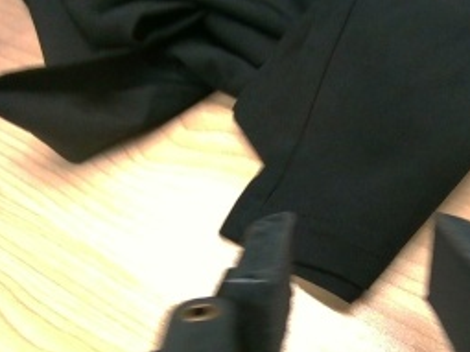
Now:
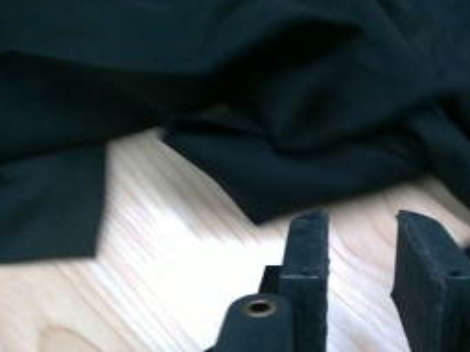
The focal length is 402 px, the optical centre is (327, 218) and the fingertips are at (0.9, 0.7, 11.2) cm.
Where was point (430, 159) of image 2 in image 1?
[203, 75]
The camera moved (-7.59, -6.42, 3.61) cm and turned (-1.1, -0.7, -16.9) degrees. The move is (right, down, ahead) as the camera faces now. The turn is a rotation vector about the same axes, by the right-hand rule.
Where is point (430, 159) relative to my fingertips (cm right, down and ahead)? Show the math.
In image 1: (203, 75)
Lens distortion: small
Without the rotation = (203, 75) rotated by (1.1, 0.7, 16.9) degrees = (256, 37)
Shift in x = 256 − 430 = -174 px
Pixels from centre = 256 − 327 = -71 px
Depth = (focal length × move right − pixels from centre × move ahead) ÷ shift = (402 × (-7.59) − (-71) × 3.61) ÷ (-174) = (-3051.18 − (-256.31)) ÷ (-174) = -2794.87 ÷ (-174) = 16.1 cm
Right of the camera = (x − centre x) × depth ÷ focal length = (430 − 327) × 16.1 ÷ 402 = 4.1 cm
Down from the camera = (y − centre y) × depth ÷ focal length = (159 − 218) × 16.1 ÷ 402 = -2.4 cm
Offset = (right, down, depth) − fingertips = (4.1, -2.4, 16.1) − (0.9, 0.7, 11.2) = (3.2, -3.1, 4.9) cm
Between the fingers? no
